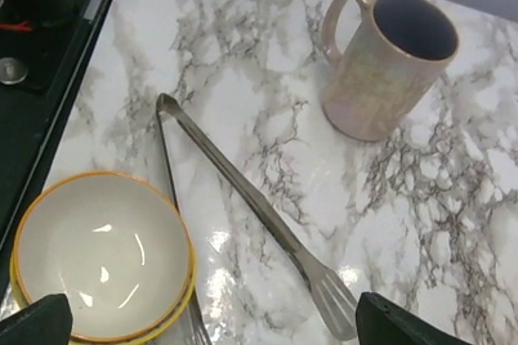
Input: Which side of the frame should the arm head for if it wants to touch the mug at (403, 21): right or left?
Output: right
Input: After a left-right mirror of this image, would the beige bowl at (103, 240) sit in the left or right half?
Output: right
